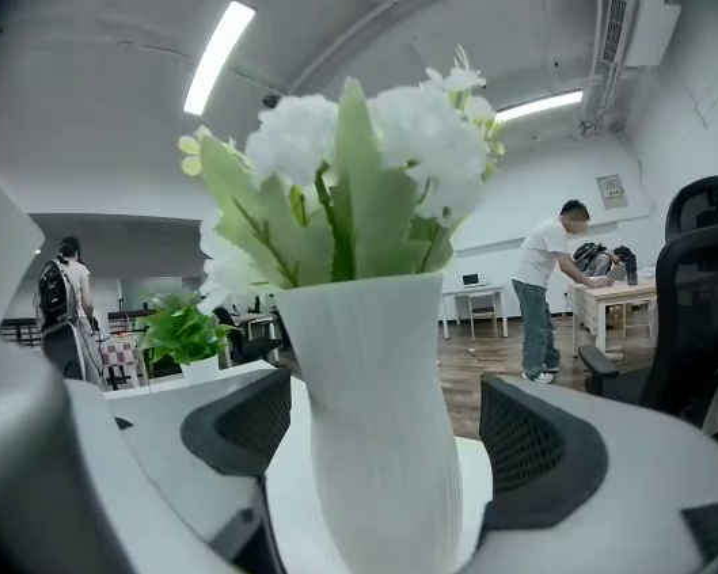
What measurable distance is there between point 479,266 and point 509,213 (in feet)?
3.77

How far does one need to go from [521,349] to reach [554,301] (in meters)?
1.84

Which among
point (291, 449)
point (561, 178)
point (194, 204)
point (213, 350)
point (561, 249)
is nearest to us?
point (291, 449)

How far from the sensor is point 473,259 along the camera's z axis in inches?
142.46

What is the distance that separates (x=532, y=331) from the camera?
1.28m

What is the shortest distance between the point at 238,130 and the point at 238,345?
311.3cm

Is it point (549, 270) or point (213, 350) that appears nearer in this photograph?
point (213, 350)

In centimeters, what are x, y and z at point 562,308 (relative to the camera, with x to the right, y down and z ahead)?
(360.4, 43.3, 264.3)

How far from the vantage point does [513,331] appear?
2592 millimetres

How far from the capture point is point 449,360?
7.449ft

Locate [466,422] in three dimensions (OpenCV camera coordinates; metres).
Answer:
(0.721, 0.957, 1.166)

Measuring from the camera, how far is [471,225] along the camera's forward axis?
3.54 metres

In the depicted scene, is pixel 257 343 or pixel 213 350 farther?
pixel 257 343

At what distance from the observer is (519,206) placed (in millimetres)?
2856

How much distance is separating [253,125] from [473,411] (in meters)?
4.33

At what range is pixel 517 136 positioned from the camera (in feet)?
7.68

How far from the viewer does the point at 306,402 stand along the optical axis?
0.41 metres

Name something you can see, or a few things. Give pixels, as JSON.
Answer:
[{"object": "vase", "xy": [379, 438]}, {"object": "flowers", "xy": [350, 166]}]
